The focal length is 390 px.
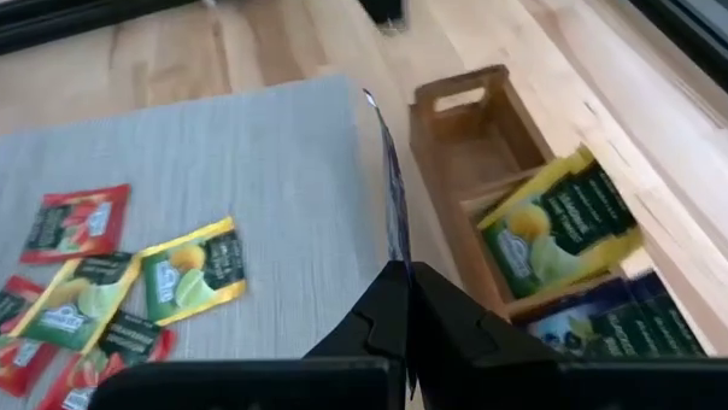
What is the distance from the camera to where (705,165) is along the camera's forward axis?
0.287m

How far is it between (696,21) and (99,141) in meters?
0.560

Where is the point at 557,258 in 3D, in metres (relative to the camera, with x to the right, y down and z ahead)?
(0.112, 0.031, 0.221)

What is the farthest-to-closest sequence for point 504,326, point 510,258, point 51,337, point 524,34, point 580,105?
point 524,34 > point 580,105 > point 51,337 > point 510,258 > point 504,326

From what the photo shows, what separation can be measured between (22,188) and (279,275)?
266mm

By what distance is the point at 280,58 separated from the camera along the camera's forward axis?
404 millimetres

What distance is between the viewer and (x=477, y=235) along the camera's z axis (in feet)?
0.889

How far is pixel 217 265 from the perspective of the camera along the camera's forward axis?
29.5 centimetres

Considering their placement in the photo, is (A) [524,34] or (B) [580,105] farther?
(A) [524,34]

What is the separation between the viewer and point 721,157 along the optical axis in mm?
288

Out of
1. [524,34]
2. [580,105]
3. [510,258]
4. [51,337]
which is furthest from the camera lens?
[524,34]

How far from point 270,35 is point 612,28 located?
1.128 ft

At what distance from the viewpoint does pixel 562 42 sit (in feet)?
1.203

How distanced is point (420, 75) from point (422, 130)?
0.112 m

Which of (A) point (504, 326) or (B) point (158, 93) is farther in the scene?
(B) point (158, 93)

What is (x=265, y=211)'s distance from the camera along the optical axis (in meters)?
0.314

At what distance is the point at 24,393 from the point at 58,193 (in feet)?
0.543

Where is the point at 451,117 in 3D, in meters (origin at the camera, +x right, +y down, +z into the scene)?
(0.069, -0.069, 0.309)

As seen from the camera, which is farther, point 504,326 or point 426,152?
point 426,152

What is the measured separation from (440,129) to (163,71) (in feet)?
0.989

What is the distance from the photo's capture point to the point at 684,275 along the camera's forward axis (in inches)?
9.85

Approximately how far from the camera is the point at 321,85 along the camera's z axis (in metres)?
0.377

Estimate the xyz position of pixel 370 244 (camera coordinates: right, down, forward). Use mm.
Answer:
(5, 29, 290)
